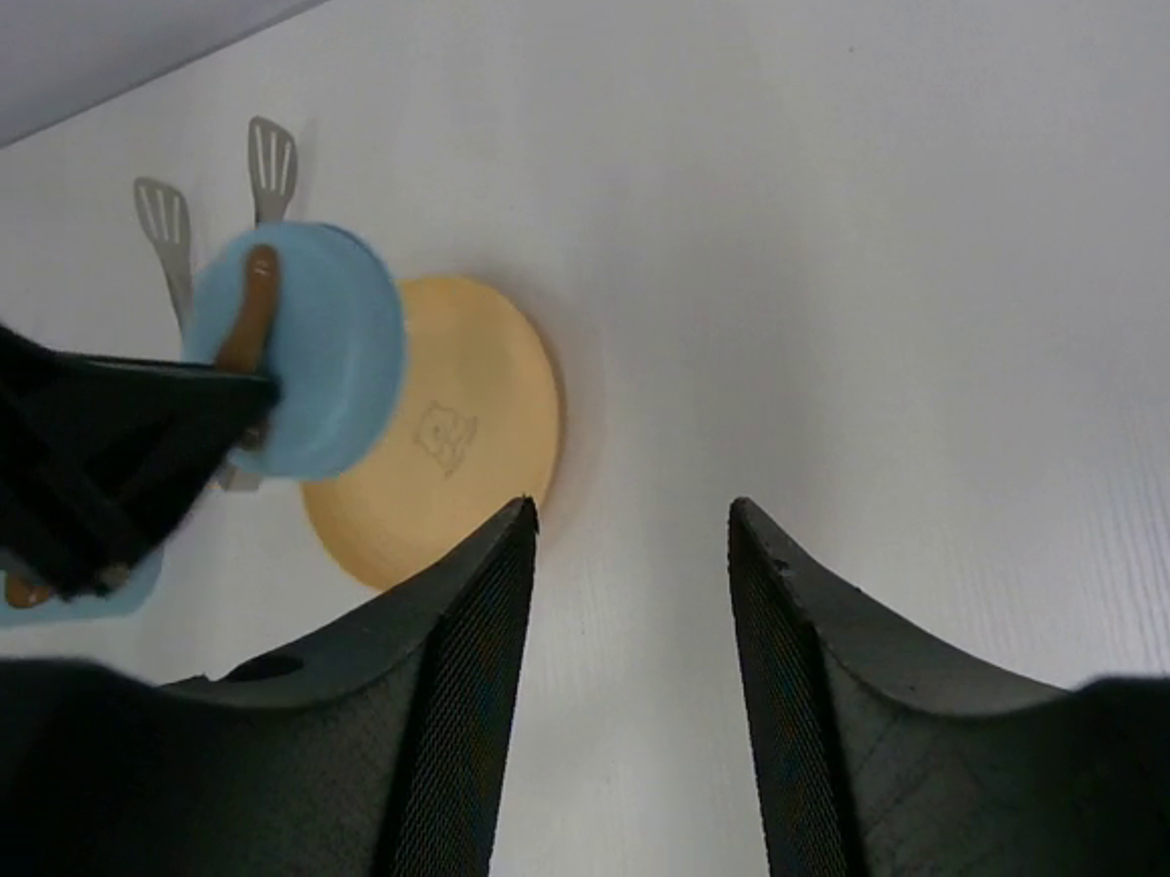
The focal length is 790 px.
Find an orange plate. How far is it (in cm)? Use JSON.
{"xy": [469, 443], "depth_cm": 49.1}
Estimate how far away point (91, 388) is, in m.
0.234
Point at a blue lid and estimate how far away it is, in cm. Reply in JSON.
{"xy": [334, 352], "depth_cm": 29.8}
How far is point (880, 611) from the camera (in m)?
0.093
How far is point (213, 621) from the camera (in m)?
0.565
